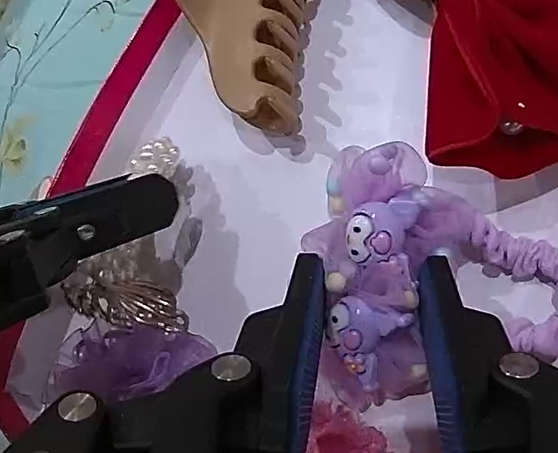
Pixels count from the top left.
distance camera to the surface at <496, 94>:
11.6 centimeters
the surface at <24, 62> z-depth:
34.9 centimeters
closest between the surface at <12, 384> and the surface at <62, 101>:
the surface at <12, 384>
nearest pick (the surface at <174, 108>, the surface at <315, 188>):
the surface at <315, 188>
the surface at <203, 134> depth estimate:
20.5 centimeters
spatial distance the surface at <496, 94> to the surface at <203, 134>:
12.3 centimeters
